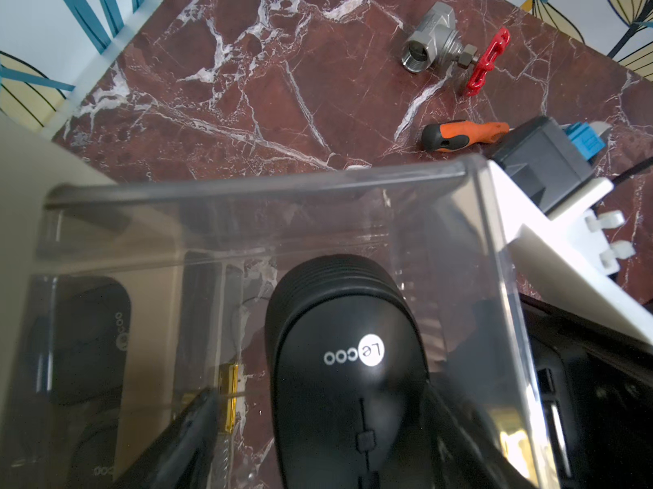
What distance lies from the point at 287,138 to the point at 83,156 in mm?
220

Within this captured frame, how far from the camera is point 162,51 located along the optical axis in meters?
0.313

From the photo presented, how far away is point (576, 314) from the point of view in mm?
125

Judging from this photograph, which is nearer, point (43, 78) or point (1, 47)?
point (1, 47)

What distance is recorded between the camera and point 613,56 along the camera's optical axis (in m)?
0.418

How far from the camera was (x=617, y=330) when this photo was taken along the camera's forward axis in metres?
0.111

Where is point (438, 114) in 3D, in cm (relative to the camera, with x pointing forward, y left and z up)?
(33.6, -13.5, 14.8)

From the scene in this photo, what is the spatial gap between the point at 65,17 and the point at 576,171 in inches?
17.94

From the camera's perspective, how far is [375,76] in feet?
1.103

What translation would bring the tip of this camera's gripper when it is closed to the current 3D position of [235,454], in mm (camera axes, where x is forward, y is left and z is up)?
(159, 82, -134)

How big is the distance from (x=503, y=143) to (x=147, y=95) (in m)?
0.356

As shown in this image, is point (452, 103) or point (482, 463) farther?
point (452, 103)

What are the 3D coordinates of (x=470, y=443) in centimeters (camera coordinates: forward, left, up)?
(6.8, -3.5, -4.6)

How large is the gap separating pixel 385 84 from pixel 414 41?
49 millimetres

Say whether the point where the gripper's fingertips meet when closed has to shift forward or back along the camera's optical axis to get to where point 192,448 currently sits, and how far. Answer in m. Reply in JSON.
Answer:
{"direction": "back", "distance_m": 0.021}

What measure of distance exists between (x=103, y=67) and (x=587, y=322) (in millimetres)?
482

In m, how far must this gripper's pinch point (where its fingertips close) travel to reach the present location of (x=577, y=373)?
0.100

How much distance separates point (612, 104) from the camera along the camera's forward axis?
0.364 m

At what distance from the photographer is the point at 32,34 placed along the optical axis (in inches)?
10.32

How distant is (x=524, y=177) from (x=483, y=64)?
0.263m

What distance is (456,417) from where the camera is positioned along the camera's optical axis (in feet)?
0.257

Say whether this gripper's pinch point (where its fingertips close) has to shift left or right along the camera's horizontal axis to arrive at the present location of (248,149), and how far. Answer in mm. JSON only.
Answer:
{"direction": "left", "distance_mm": 85}

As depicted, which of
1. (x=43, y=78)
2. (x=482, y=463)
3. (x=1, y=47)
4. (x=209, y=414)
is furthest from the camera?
(x=43, y=78)

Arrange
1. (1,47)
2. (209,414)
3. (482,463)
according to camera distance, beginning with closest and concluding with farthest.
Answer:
(482,463) → (209,414) → (1,47)

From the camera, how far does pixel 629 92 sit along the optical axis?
370mm

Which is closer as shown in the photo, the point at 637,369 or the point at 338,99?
the point at 637,369

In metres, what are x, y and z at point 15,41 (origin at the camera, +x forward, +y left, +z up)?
(0.254, 0.301, 0.185)
